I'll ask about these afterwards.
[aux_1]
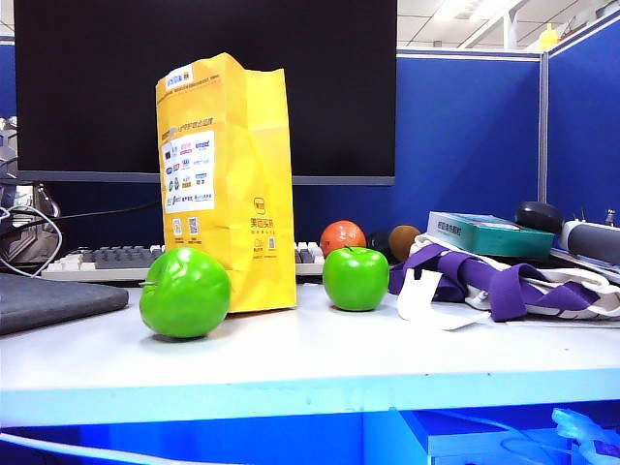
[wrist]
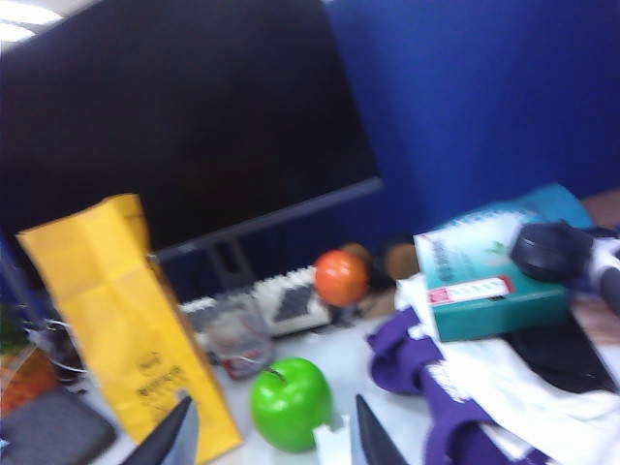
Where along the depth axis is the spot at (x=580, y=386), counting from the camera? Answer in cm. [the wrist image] 32
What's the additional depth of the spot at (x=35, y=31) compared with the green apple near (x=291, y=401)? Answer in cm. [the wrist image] 20
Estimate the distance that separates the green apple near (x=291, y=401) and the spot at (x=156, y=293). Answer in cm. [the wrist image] 16
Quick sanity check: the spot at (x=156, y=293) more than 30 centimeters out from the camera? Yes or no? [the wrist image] Yes
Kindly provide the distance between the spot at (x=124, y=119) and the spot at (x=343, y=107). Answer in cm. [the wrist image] 31
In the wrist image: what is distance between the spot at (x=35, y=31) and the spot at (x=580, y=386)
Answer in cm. 74
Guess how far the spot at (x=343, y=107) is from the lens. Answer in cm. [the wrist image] 57
